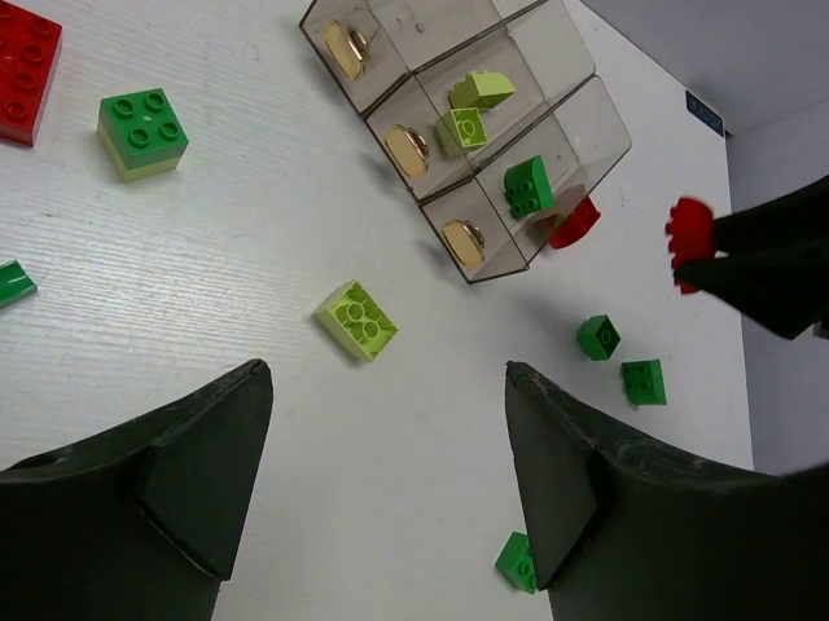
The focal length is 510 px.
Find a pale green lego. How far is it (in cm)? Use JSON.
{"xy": [356, 320], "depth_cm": 33.7}
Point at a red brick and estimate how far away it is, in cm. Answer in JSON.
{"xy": [26, 71], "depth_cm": 25.0}
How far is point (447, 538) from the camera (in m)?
0.38
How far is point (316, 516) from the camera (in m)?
0.33
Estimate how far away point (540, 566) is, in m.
0.11
